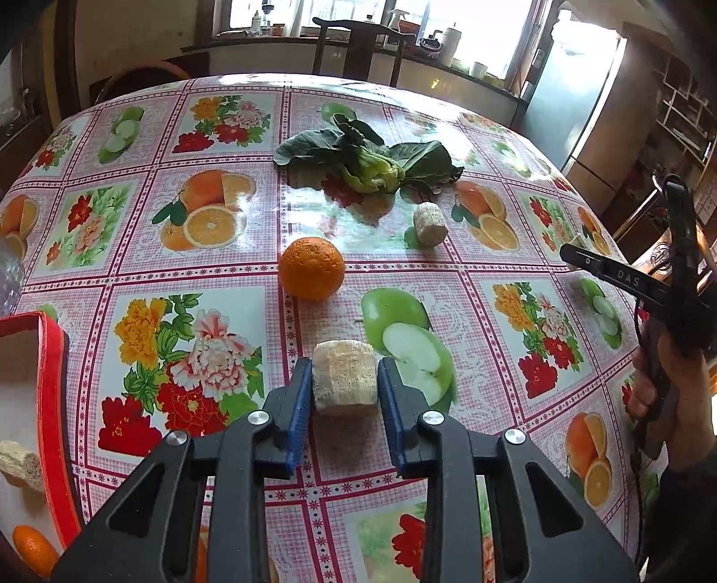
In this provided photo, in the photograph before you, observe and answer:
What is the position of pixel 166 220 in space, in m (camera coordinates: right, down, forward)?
(-0.131, -0.054, 0.168)

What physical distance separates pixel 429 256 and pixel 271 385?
13.6cm

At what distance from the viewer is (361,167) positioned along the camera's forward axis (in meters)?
0.198

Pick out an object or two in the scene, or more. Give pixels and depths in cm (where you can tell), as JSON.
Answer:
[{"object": "red box", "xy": [53, 404]}, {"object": "stub", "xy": [344, 378], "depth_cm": 10.7}]

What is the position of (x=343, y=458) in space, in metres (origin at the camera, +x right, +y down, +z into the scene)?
(0.000, 0.073, 0.108)

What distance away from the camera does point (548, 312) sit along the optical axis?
18.4cm

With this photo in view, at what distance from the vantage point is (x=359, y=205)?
20.7 cm

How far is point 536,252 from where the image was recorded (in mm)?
227

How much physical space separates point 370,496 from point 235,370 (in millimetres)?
87

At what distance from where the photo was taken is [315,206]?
0.647 feet

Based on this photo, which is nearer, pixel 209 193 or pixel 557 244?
pixel 209 193

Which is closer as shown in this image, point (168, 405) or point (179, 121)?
point (168, 405)

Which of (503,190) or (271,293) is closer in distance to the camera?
(271,293)

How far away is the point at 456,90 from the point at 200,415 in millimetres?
1689

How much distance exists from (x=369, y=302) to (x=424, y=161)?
0.159 meters

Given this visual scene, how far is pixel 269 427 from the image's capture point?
75 mm

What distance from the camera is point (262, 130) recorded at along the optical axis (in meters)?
0.228

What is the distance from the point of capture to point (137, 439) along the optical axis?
0.090m
